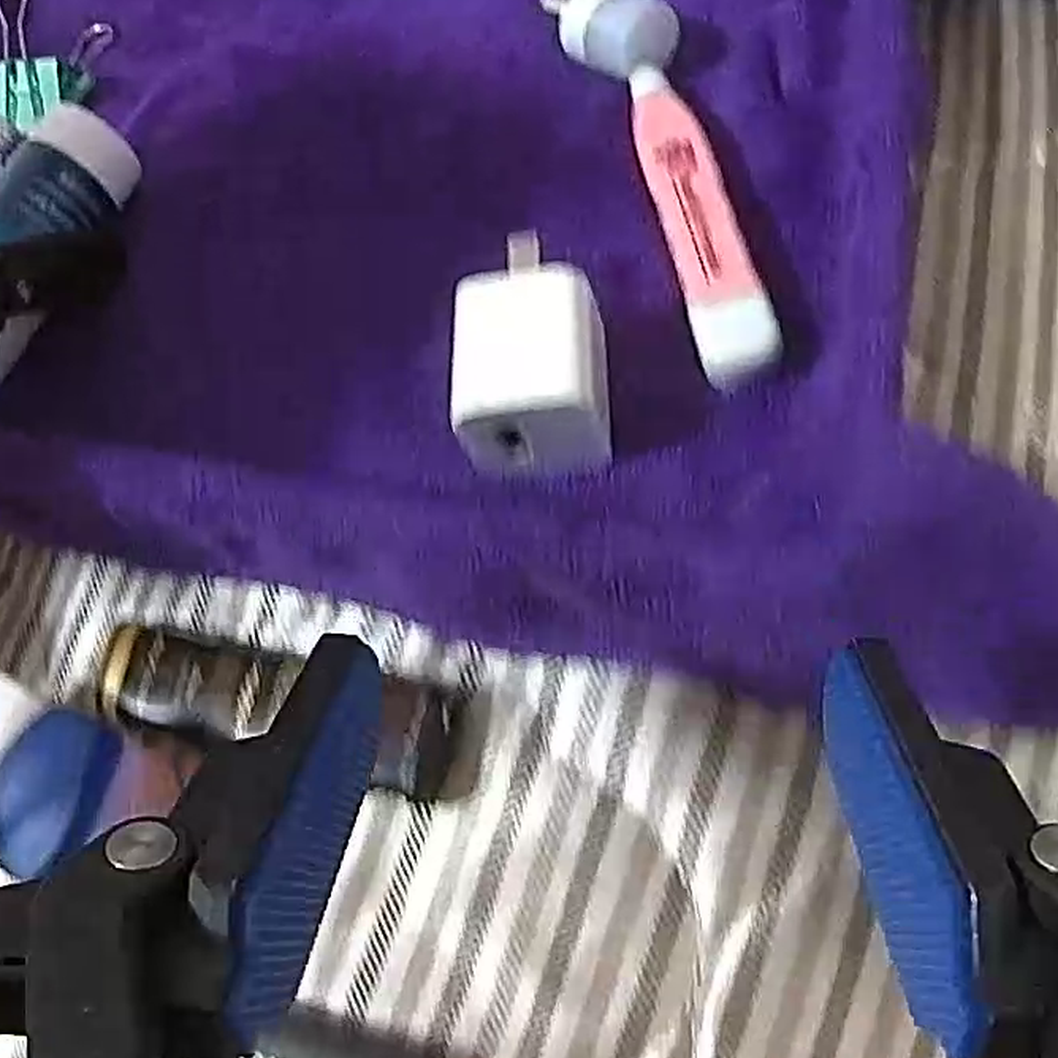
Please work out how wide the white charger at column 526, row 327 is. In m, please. Something like 0.027m.
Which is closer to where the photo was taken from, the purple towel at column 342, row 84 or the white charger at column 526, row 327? The white charger is closer.
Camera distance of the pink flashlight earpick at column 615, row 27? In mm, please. Depth: 223mm.
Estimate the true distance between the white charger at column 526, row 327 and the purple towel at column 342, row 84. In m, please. It's about 0.132m.
